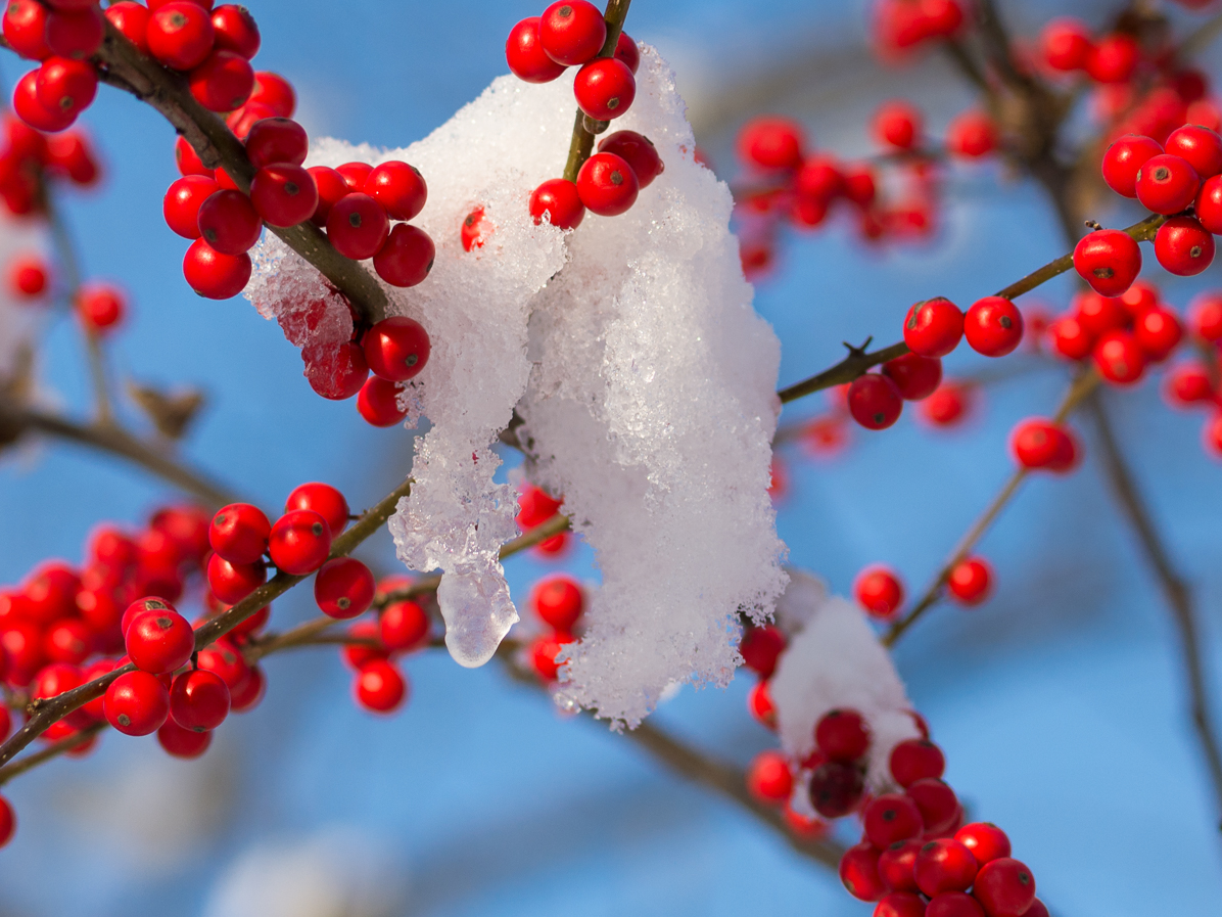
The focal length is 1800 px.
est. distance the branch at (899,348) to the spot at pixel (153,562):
113 mm
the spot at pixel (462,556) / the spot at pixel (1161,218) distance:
79 mm
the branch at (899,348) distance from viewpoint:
190 mm
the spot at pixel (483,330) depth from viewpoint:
187 mm
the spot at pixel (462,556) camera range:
186 mm
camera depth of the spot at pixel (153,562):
248 mm
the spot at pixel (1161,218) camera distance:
182 mm
